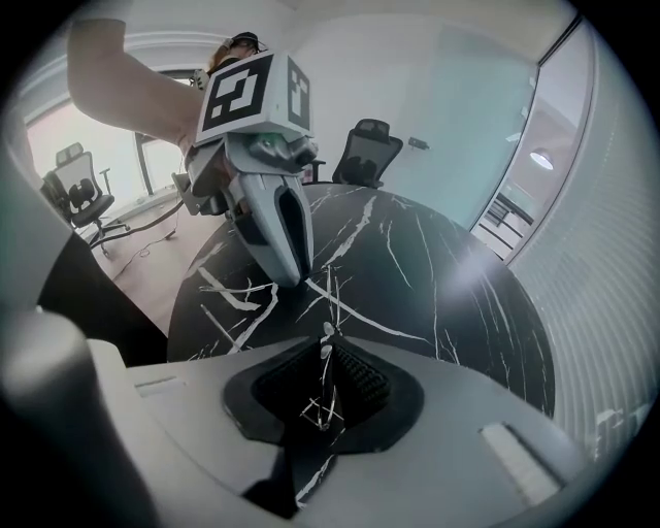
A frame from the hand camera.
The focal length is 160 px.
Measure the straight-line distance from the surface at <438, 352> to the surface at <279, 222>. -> 21.6 cm
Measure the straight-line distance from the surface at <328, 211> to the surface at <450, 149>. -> 157.7 cm
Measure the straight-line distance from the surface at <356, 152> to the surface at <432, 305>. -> 153.2 cm
